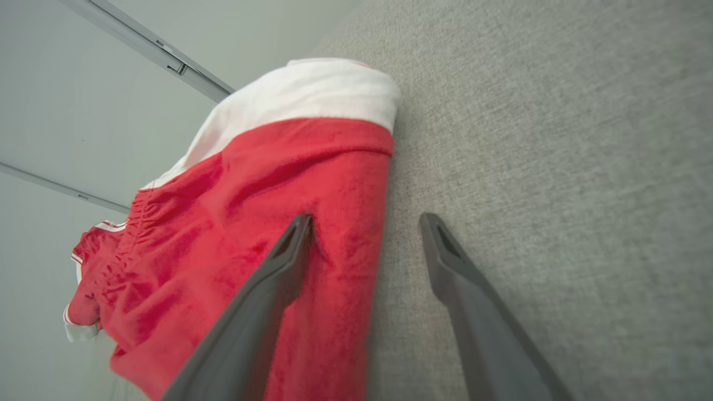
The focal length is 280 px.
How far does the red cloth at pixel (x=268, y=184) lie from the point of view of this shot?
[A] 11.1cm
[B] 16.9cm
[A] 11.1cm
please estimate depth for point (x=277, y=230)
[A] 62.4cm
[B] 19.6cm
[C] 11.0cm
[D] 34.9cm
[C] 11.0cm
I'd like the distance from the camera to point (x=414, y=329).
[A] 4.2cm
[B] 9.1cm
[B] 9.1cm
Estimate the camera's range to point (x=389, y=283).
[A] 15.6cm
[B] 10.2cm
[B] 10.2cm
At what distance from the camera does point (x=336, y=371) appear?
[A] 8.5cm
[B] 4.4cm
[A] 8.5cm
